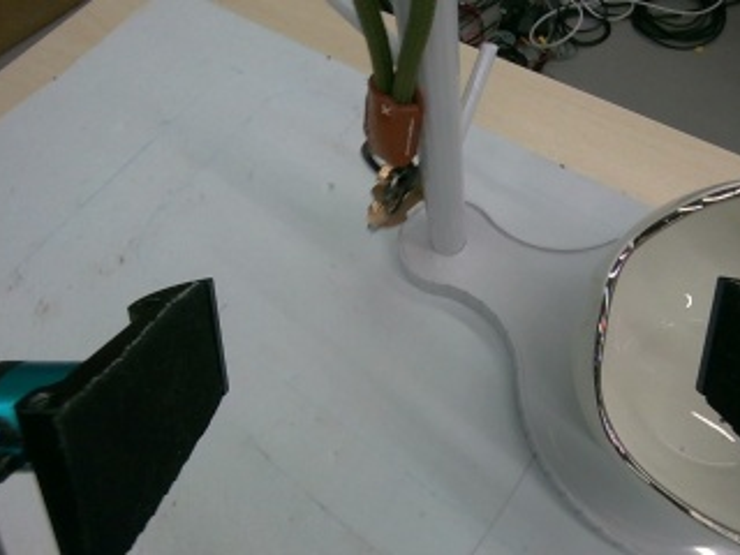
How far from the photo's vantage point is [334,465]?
25.7cm

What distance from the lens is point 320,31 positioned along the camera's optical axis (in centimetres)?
41.8

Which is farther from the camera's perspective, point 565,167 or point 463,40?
point 463,40

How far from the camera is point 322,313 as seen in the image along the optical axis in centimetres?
29.6

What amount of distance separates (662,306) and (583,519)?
0.343 ft

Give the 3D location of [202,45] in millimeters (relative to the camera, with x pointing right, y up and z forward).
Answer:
(-137, 191, 422)

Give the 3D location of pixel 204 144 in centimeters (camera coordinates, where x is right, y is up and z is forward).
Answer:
(-11.8, 9.6, 37.2)

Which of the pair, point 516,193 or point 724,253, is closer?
point 724,253

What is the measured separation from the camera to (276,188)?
342 millimetres

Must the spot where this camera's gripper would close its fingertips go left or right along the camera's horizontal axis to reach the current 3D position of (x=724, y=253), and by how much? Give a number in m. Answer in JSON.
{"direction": "right", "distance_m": 0.127}

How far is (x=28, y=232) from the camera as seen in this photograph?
365 millimetres

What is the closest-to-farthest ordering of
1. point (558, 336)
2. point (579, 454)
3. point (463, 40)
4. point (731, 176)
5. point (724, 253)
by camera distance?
point (724, 253) < point (579, 454) < point (558, 336) < point (731, 176) < point (463, 40)

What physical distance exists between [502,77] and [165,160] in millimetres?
256

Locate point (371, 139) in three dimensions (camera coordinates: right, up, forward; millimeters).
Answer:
(1, 53, 194)

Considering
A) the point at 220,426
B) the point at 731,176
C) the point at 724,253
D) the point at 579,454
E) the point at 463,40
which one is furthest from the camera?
the point at 463,40

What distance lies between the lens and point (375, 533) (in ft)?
0.789

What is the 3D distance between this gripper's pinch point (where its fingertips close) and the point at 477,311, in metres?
0.171

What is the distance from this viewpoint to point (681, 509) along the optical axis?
0.529 feet

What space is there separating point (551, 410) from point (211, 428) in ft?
0.584

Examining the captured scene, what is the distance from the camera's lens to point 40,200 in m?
0.376

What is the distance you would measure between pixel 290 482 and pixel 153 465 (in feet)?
0.655

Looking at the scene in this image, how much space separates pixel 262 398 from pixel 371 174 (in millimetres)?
156

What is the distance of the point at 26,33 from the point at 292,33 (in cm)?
157.9

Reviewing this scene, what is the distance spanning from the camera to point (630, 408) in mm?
223

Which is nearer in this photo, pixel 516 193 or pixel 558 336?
pixel 558 336

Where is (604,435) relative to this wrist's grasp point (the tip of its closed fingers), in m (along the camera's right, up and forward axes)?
(0.068, -0.052, 0.066)

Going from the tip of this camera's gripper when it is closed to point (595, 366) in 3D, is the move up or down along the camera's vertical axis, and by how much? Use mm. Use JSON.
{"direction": "down", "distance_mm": 26}
